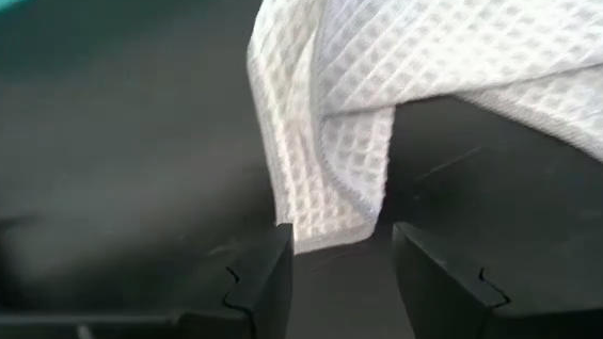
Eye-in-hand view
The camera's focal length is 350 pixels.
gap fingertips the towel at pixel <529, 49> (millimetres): 103
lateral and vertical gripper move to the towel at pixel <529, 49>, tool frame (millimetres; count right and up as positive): 73, 58
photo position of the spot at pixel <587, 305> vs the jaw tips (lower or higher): lower
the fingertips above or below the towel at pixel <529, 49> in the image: below
